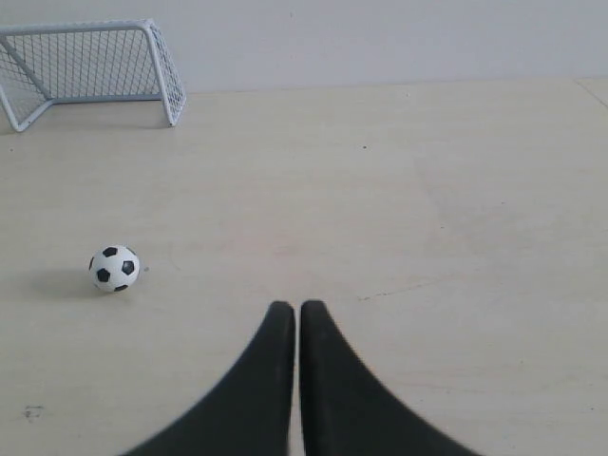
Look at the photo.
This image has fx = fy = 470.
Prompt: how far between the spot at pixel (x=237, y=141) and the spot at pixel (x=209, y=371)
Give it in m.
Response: 0.305 m

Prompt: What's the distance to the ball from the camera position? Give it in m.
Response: 0.343 m

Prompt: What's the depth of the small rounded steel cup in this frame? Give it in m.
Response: No small rounded steel cup in view, so I can't say.

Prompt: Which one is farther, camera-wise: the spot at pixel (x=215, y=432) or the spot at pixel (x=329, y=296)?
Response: the spot at pixel (x=329, y=296)

